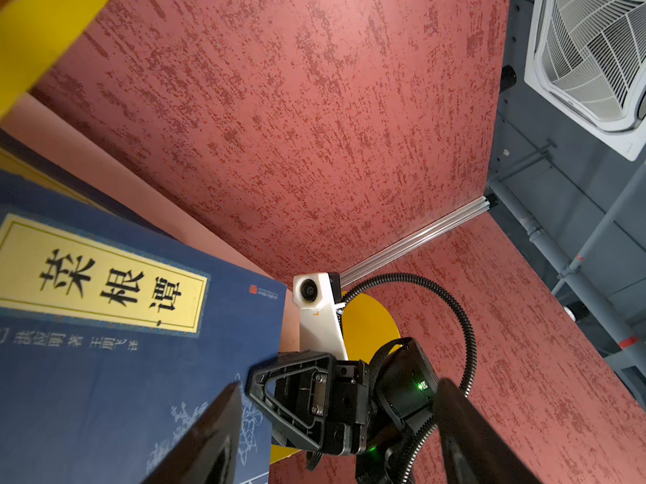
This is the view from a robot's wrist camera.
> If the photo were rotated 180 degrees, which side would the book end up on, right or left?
Right
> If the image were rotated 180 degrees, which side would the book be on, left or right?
Right
